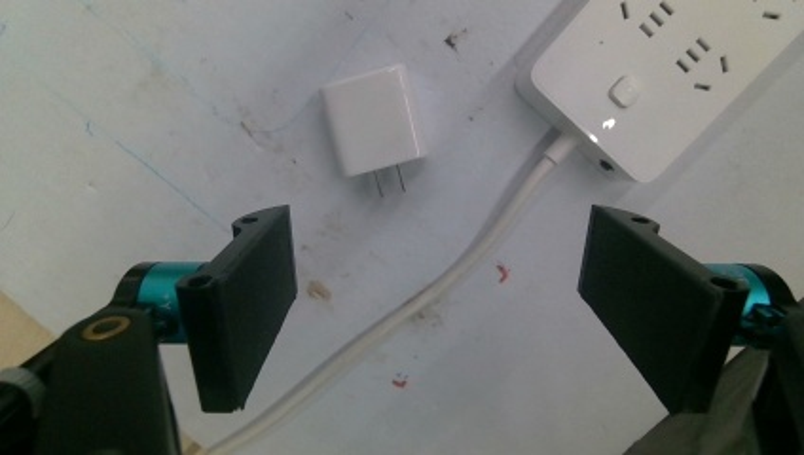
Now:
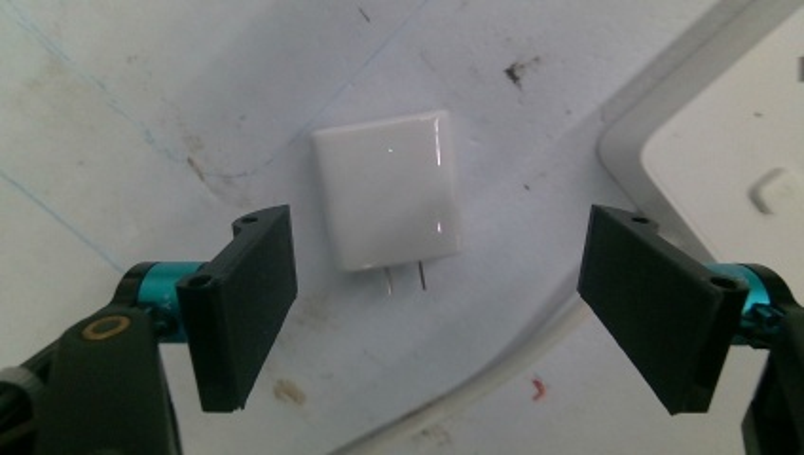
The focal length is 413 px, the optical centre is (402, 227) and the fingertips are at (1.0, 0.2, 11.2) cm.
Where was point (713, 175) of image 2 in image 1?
[582, 86]
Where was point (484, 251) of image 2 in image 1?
[447, 167]
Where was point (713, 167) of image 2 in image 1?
[581, 81]
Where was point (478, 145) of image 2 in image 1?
[433, 92]
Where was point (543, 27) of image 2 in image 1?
[466, 9]
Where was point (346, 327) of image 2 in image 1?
[355, 234]
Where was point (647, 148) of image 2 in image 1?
[535, 73]
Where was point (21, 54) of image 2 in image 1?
[135, 65]
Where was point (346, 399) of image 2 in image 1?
[360, 293]
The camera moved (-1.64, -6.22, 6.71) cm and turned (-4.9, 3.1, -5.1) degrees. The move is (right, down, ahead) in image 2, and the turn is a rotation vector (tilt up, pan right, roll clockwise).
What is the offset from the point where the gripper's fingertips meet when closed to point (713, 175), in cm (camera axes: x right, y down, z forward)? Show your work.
In image 1: (582, 86)
Lens distortion: small
Corrected for the turn = (582, 86) rotated by (4.9, -3.1, 5.1) degrees = (575, 65)
Disparity in x = 575 − 713 = -138 px
Pixels from centre = 575 − 402 = 173 px
Depth = (focal length × move right − pixels from centre × move ahead) / disparity = (413 × (-1.64) − 173 × 6.71) / (-138) = (-677.32 − 1160.83) / (-138) = -1838.15 / (-138) = 13.3 cm
Right of the camera ≈ 10.2 cm
Down from the camera ≈ -1.7 cm
From the fingertips = (right, down, depth) − fingertips = (10.2, -1.7, 13.3) − (1.0, 0.2, 11.2) = (9.2, -1.9, 2.1) cm
Is that point where the fingertips would close? no
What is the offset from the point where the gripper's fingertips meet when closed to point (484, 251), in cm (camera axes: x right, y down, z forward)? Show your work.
In image 1: (447, 167)
Lens distortion: small
Corrected for the turn = (447, 167) rotated by (4.9, -3.1, 5.1) degrees = (432, 134)
Disparity in y = 134 − 251 = -117 px
Pixels from centre = 134 − 227 = -93 px
Depth = (focal length × move down − pixels from centre × move ahead) / disparity = (413 × (-6.22) − (-93) × 6.71) / (-117) = (-2568.86 − (-624.03)) / (-117) = -1944.83 / (-117) = 16.6 cm
Right of the camera = (x − centre x) × depth / focal length = (484 − 402) × 16.6 / 413 = 3.3 cm
Down from the camera = (y − centre y) × depth / focal length = (251 − 227) × 16.6 / 413 = 1.0 cm
From the fingertips = (right, down, depth) − fingertips = (3.3, 1.0, 16.6) − (1.0, 0.2, 11.2) = (2.3, 0.8, 5.4) cm
Is that point where the fingertips would close? no
